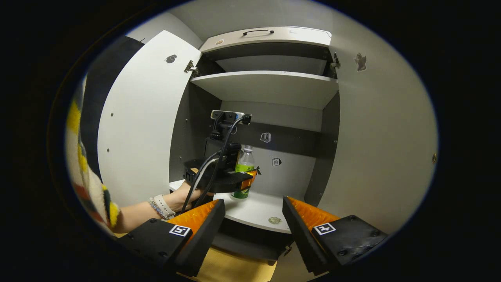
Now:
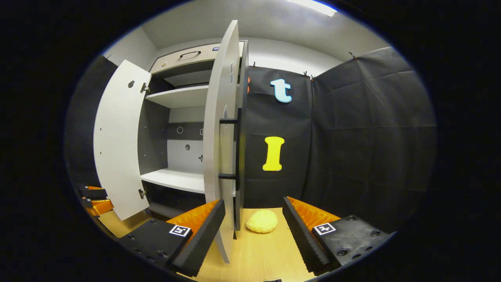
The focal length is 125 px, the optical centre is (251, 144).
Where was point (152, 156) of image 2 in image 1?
[189, 160]
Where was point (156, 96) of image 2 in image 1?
[208, 79]
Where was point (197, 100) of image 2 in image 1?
[262, 93]
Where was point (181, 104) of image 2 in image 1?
[238, 96]
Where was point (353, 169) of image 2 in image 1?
out of view
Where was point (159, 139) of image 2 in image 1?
[202, 138]
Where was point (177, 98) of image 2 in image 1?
[235, 86]
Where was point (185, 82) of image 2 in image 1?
[244, 70]
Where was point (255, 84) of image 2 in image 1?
hidden
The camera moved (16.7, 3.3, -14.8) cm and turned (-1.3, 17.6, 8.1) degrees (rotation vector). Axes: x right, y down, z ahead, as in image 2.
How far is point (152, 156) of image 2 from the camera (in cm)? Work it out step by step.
In image 1: (189, 160)
Lens distortion: too large to triangulate
Depth by eye ≈ 51.8 cm
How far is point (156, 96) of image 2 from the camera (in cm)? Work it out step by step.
In image 1: (208, 79)
Lens distortion: too large to triangulate
Depth by eye ≈ 42.5 cm
